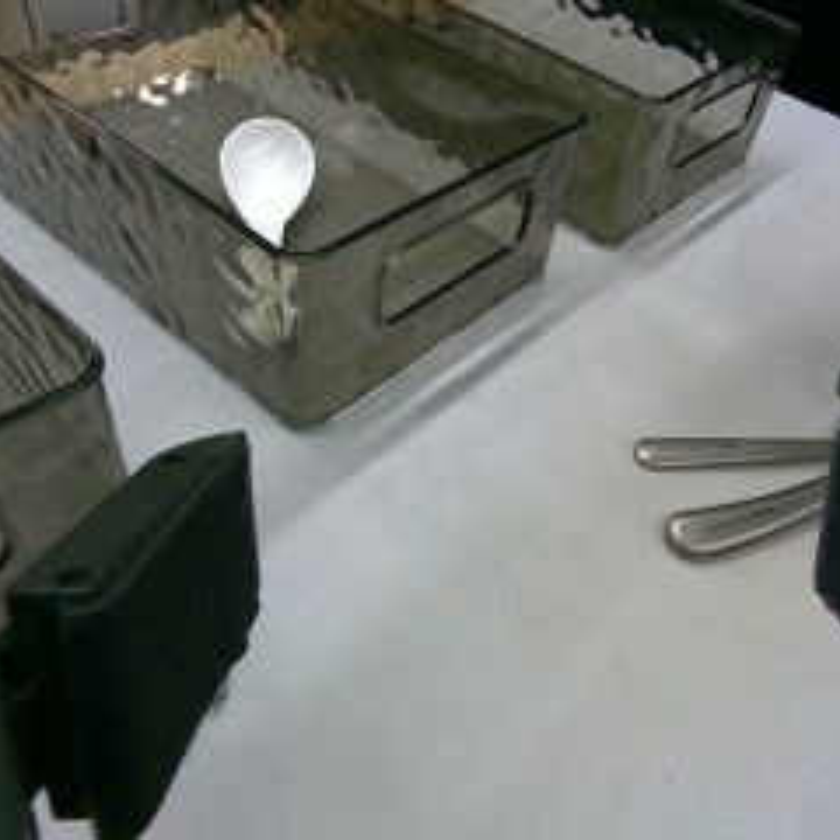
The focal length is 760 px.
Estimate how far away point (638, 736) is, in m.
0.21
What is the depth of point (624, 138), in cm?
33.4
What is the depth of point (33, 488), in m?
0.18
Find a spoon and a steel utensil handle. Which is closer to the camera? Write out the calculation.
Spoon: at (264, 159), depth: about 34.9 cm
Steel utensil handle: at (712, 530), depth: about 26.0 cm
Depths: 26.0 < 34.9
Closer to the camera: steel utensil handle
